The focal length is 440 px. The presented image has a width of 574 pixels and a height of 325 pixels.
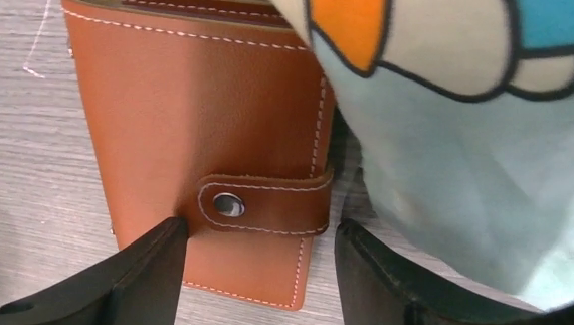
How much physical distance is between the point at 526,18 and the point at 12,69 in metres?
0.158

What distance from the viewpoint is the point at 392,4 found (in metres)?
0.066

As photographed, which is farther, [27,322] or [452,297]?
[452,297]

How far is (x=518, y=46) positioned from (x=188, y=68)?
0.247ft

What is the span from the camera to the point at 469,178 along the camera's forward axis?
8.0 centimetres

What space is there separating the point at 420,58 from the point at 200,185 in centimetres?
7.8

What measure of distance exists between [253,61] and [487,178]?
2.27 inches

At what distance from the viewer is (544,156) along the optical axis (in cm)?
6.9

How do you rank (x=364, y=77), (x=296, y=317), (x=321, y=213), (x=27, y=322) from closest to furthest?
(x=27, y=322), (x=364, y=77), (x=321, y=213), (x=296, y=317)

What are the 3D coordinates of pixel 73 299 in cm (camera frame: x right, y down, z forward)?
(-3.8, 2.5, 7.5)

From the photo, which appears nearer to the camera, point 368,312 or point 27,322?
point 27,322

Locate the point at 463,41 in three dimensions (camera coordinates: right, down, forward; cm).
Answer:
(2.5, -1.7, 6.4)

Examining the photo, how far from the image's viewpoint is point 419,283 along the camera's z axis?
0.288 ft

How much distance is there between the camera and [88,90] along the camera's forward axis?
122mm

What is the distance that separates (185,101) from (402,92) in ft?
0.204

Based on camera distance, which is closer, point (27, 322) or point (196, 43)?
point (27, 322)

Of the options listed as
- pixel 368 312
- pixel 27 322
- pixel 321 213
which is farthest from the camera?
pixel 321 213

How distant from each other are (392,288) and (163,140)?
75mm

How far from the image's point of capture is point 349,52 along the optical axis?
7.5 centimetres

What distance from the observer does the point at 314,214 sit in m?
0.124

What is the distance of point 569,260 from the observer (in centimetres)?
8.3

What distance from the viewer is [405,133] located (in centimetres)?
8.0

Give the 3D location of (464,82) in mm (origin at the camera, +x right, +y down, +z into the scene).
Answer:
(27, -12, 67)
